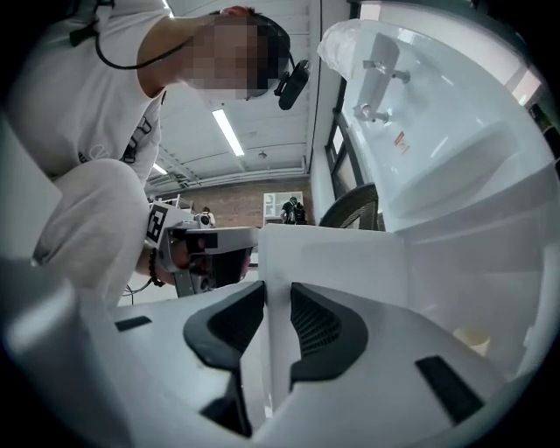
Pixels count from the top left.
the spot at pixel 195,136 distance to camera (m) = 2.54
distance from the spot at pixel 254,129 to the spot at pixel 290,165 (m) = 1.61
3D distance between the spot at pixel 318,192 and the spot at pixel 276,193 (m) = 1.21
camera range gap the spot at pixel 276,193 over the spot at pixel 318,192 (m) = 0.78
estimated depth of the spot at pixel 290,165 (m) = 3.87
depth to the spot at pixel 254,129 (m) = 2.55
